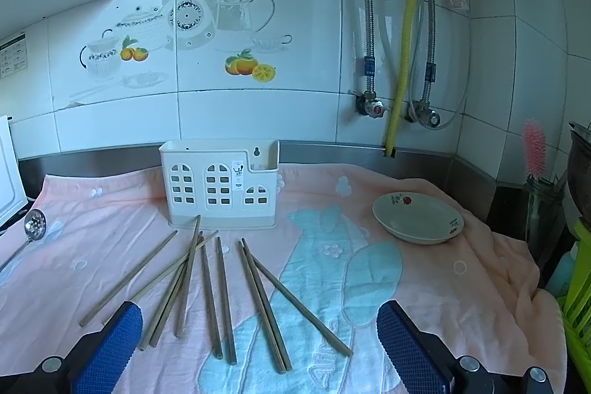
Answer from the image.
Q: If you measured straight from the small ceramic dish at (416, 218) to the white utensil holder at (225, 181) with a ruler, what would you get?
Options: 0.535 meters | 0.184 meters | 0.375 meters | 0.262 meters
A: 0.375 meters
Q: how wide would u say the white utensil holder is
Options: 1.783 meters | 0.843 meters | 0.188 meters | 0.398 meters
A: 0.188 meters
